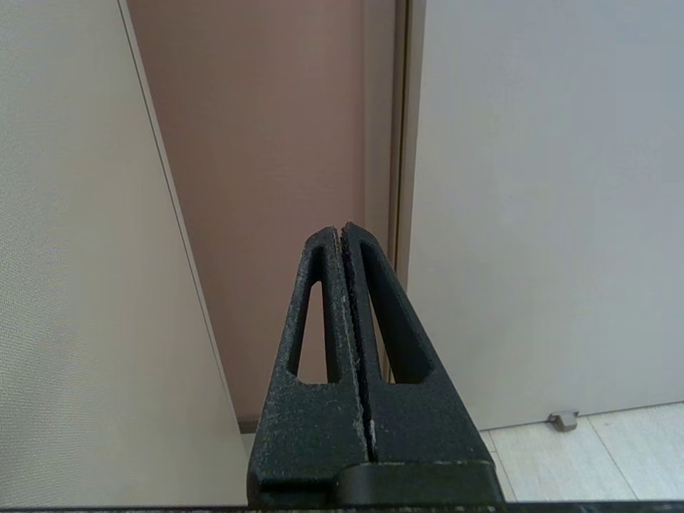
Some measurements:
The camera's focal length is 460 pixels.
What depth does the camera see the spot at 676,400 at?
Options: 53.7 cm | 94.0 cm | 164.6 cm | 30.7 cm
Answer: 94.0 cm
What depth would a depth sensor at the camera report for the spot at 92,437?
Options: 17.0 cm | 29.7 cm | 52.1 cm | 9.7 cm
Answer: 29.7 cm
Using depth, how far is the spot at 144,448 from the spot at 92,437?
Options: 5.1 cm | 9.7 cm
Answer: 9.7 cm
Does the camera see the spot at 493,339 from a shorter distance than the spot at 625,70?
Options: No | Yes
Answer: No
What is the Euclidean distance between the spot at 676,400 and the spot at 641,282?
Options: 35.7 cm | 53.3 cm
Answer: 35.7 cm
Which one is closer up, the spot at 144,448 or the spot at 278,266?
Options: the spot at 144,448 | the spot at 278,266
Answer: the spot at 144,448
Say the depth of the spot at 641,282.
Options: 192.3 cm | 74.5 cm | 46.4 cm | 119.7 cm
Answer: 74.5 cm
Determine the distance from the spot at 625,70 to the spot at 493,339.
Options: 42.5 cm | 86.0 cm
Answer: 42.5 cm
